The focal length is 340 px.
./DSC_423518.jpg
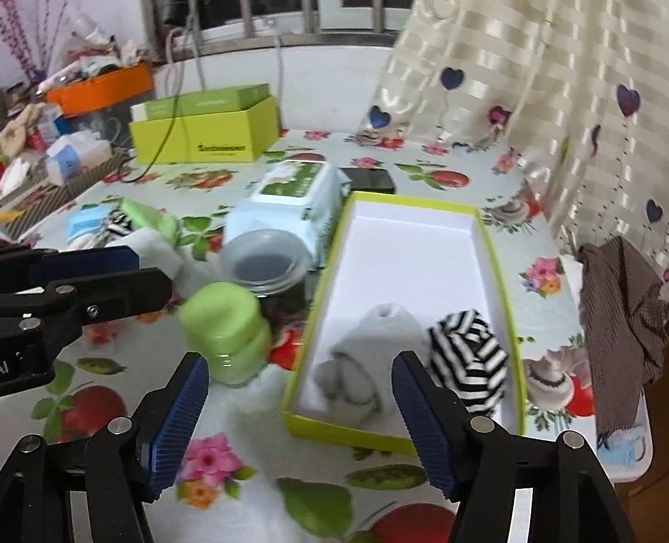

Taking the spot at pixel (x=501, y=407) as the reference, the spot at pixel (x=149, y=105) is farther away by 0.30 meters.
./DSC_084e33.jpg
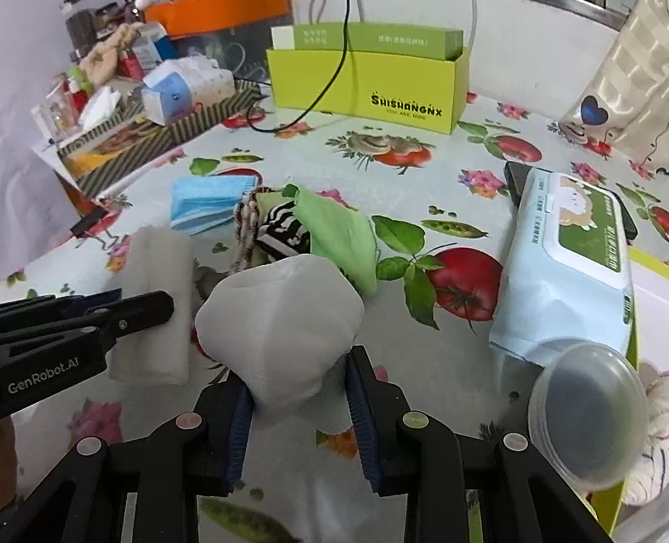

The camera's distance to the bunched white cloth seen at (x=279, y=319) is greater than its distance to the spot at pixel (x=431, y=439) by 0.03 meters.
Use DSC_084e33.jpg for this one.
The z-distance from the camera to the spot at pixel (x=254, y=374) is 0.10 meters.
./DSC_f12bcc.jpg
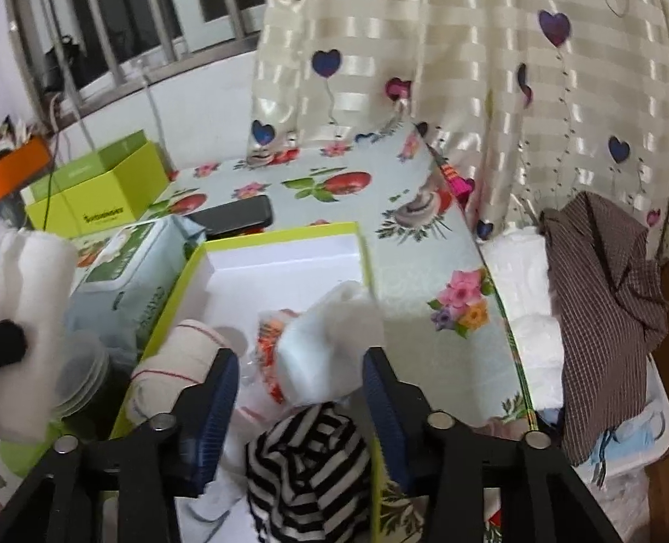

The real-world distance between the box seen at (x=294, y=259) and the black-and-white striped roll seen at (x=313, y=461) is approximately 0.20 meters.
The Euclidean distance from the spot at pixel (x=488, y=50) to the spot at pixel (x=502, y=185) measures 0.21 meters.
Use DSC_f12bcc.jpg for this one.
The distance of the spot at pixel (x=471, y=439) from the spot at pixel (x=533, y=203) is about 0.62 meters.
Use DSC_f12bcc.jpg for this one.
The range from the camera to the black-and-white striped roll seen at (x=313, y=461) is 0.14 meters.
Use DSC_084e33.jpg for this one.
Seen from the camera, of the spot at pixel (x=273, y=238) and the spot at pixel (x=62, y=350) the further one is the spot at pixel (x=273, y=238).
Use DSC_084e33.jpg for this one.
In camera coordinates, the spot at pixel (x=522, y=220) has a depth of 0.20 meters.
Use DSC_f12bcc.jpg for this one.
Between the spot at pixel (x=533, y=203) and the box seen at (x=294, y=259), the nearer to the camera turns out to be the box seen at (x=294, y=259).
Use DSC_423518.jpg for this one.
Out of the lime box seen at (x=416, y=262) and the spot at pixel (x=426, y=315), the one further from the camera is the lime box seen at (x=416, y=262).
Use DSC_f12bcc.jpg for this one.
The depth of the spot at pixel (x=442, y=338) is 0.22 meters.
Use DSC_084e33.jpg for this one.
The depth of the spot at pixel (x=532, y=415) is 0.11 meters.
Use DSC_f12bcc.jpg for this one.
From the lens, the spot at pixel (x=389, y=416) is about 0.09 meters away.
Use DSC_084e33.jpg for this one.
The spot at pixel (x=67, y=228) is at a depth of 0.86 meters.
